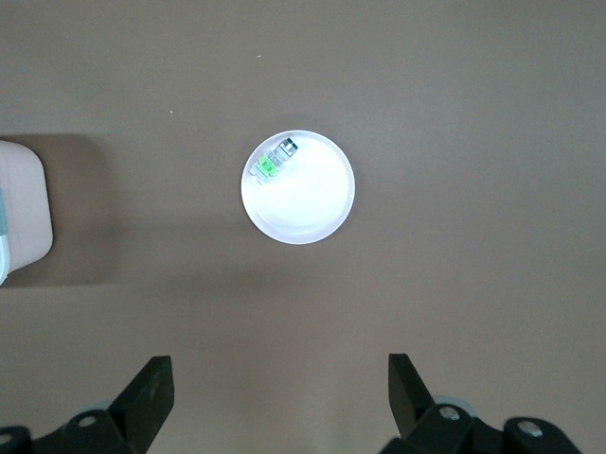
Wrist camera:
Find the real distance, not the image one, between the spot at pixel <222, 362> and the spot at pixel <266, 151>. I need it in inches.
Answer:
About 15.0 inches.
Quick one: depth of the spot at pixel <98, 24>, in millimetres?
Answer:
About 572 millimetres.
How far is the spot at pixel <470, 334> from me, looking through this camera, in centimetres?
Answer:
About 64.8 centimetres.
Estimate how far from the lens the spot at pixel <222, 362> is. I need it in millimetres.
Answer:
About 656 millimetres.
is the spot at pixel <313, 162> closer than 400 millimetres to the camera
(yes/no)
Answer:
No.
